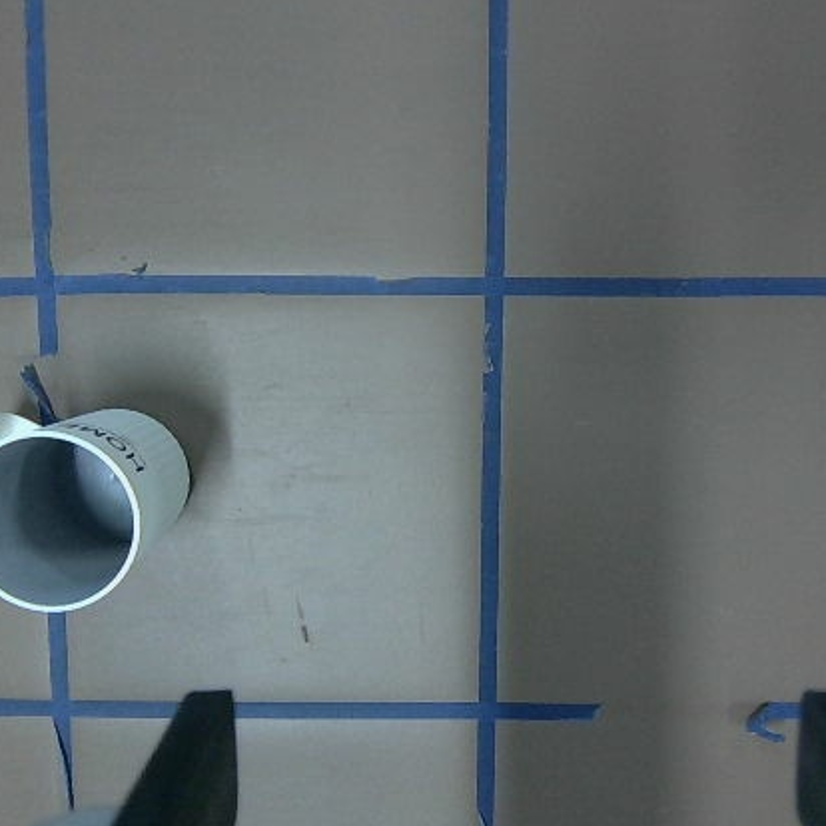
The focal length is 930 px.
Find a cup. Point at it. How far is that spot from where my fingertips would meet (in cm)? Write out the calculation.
Where the fingertips would meet: at (510, 714), depth ≈ 16.0 cm
Cup: at (62, 503), depth ≈ 50.1 cm
Ahead = object depth − fingertip depth = 50.1 − 16.0 = 34.1 cm
Right of the fingertips ≈ -21.6 cm
Down from the fingertips ≈ 0.8 cm
Straight-line distance = √(ahead² + right² + down²) = √(34.1² + (-21.6)² + 0.8²) = 40.4 cm
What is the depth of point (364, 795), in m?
0.528
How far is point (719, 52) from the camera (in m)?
0.481
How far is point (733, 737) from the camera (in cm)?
52.3
